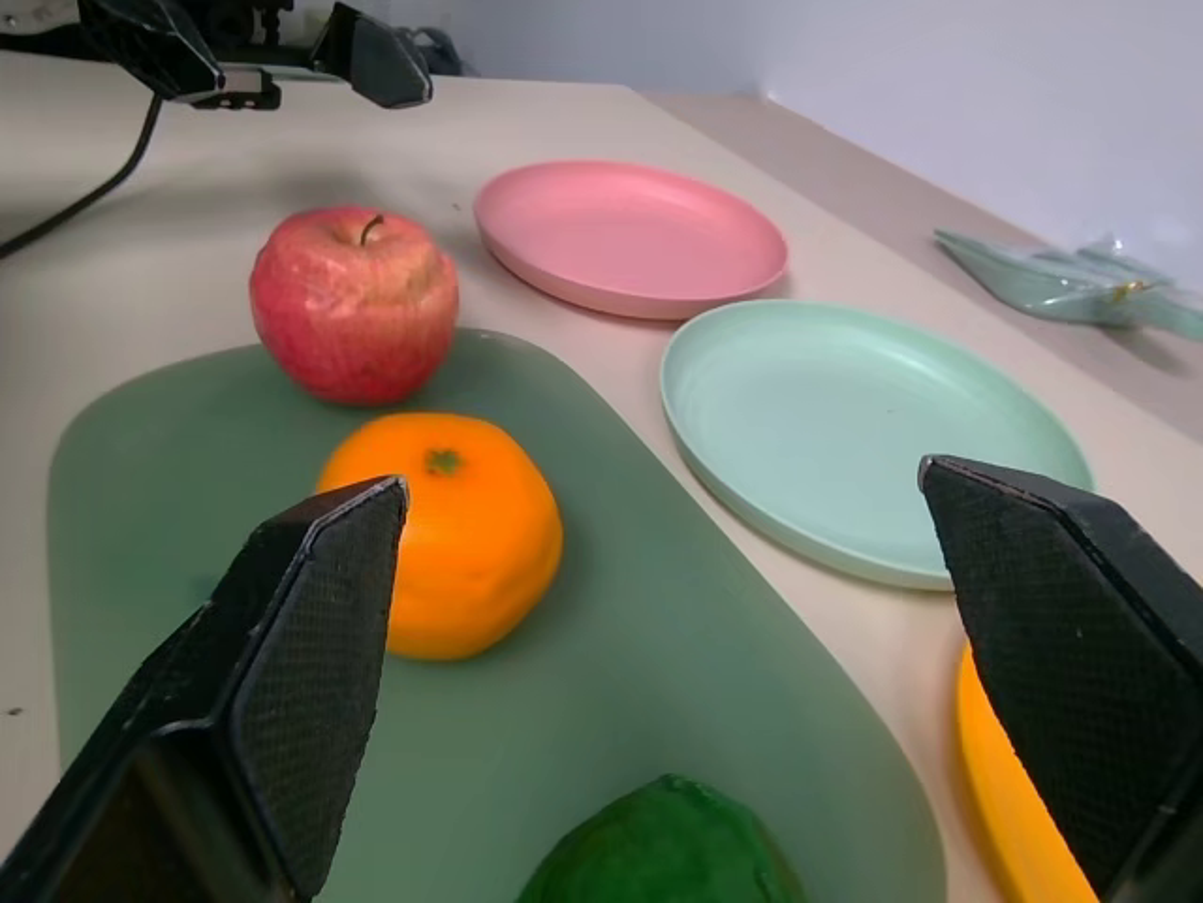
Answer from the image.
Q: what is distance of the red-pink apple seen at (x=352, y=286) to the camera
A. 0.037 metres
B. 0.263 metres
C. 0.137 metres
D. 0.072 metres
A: B
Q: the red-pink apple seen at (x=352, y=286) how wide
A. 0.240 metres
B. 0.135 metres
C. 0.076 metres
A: C
